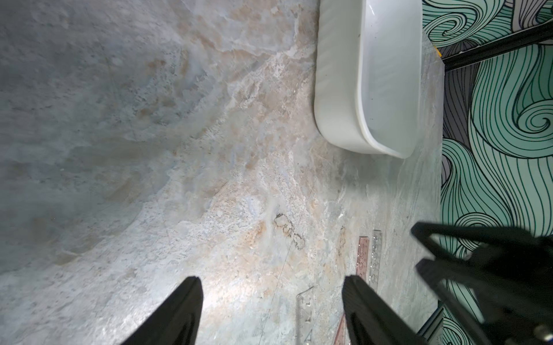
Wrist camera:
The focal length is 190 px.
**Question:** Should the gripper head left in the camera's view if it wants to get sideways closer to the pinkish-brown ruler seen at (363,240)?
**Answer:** no

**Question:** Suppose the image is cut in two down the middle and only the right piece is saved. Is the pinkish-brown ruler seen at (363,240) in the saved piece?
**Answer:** yes

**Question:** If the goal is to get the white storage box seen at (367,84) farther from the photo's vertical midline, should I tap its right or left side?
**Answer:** left

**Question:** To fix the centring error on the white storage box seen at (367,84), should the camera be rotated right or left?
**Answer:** right

